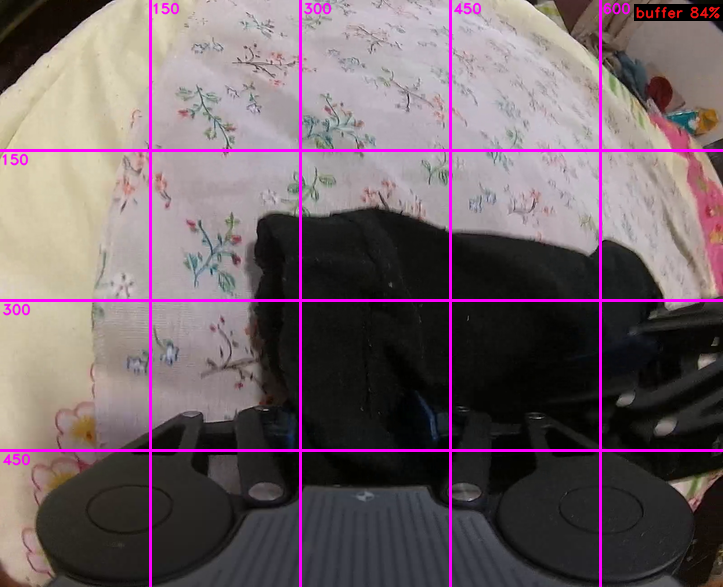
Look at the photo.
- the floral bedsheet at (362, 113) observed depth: 20.1 cm
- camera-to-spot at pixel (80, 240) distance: 10.2 cm
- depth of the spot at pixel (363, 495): 5.8 cm
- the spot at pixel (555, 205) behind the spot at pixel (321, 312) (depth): 13.9 cm
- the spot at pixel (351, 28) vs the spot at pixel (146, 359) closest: the spot at pixel (146, 359)
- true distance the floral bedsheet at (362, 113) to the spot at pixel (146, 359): 19.5 cm
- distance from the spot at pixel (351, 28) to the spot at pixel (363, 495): 35.1 cm
